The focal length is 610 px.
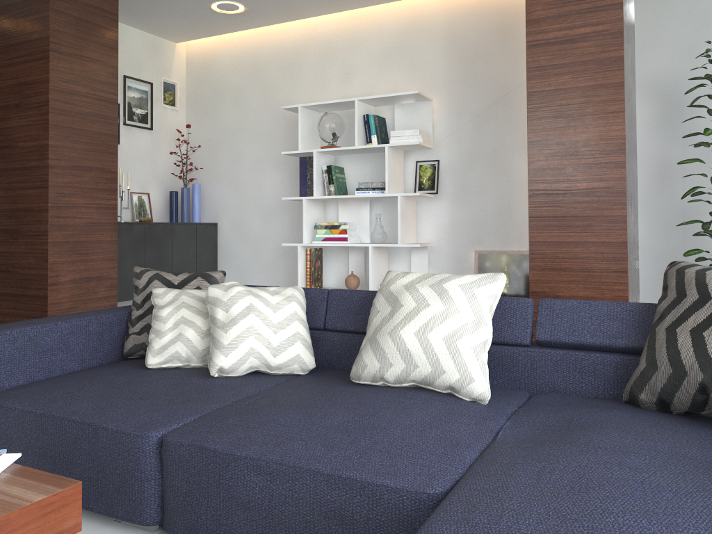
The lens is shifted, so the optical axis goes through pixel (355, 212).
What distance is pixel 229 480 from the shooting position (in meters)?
1.56

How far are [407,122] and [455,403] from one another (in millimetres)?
3037

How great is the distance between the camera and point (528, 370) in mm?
2092

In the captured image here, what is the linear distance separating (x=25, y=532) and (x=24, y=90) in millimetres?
3599

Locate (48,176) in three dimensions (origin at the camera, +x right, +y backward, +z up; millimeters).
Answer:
(-1973, -3938, 226)

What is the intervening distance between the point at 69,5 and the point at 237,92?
5.26 feet

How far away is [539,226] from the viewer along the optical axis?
306cm

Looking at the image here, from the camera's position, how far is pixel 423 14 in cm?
462

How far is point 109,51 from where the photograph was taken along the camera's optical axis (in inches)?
172

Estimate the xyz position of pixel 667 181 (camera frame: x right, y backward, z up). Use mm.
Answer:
(1894, -3738, 189)

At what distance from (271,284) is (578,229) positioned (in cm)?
290

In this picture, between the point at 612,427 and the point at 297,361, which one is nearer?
the point at 612,427

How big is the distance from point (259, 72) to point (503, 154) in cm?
227

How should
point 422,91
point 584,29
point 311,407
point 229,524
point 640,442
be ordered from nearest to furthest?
point 640,442
point 229,524
point 311,407
point 584,29
point 422,91

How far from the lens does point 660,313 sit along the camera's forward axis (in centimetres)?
187

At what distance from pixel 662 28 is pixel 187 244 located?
381cm

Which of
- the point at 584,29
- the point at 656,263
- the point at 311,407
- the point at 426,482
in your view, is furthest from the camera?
the point at 656,263

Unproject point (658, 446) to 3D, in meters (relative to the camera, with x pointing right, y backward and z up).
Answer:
(0.71, -1.44, -0.55)

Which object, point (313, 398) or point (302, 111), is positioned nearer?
point (313, 398)

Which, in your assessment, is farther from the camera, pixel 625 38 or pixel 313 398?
pixel 625 38

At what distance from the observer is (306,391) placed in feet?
6.68

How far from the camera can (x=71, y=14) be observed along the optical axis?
13.5 feet

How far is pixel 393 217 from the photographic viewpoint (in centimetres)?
470
